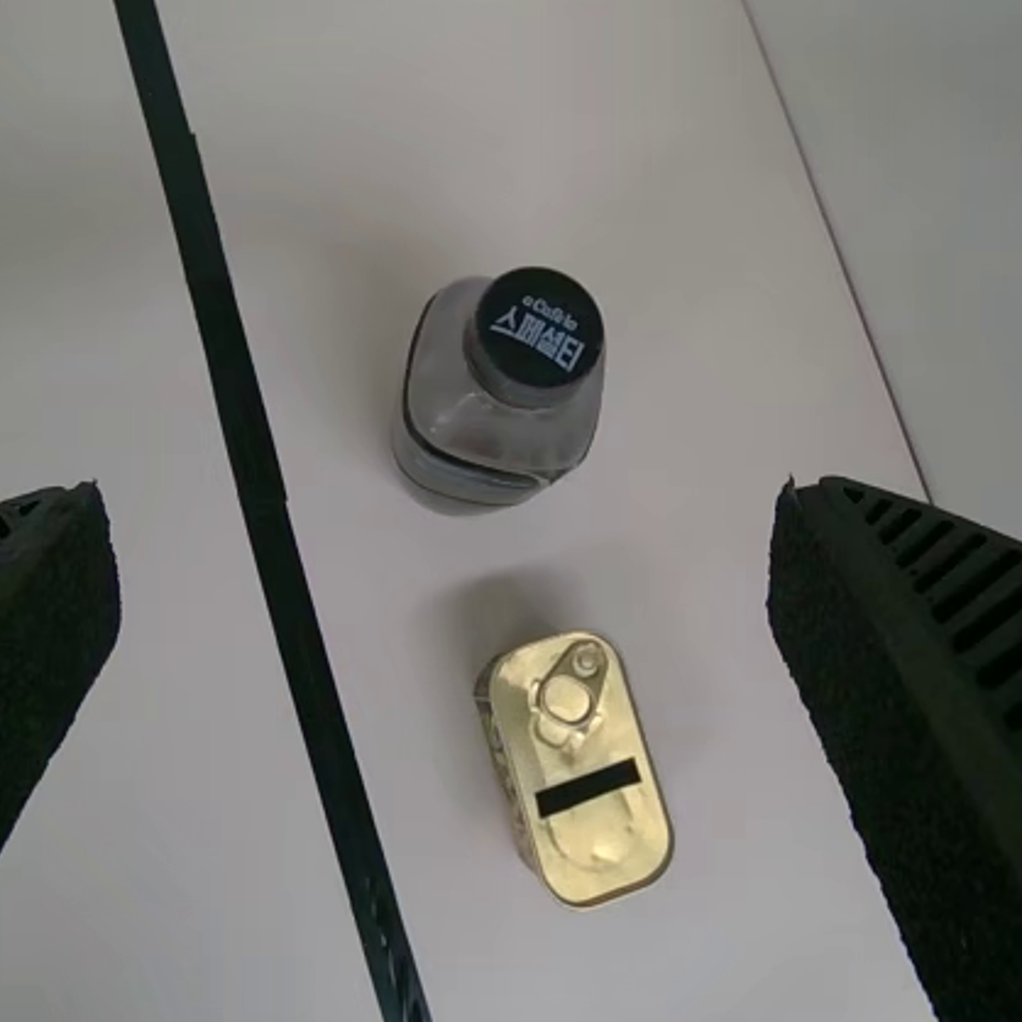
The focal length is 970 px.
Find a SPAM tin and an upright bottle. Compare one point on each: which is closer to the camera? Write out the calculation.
SPAM tin: pixel (583, 778), depth ≈ 36.9 cm
Upright bottle: pixel (499, 402), depth ≈ 29.0 cm
Comparison: 29.0 < 36.9
Closer: upright bottle
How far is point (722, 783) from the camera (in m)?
0.426
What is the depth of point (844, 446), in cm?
47.5
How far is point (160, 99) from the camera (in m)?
0.444
